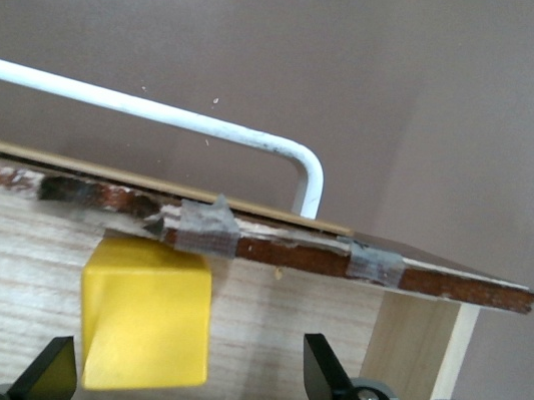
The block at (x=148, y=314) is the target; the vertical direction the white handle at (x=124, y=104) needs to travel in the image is down.
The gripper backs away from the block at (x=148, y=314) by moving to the right.
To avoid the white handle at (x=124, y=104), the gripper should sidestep right.
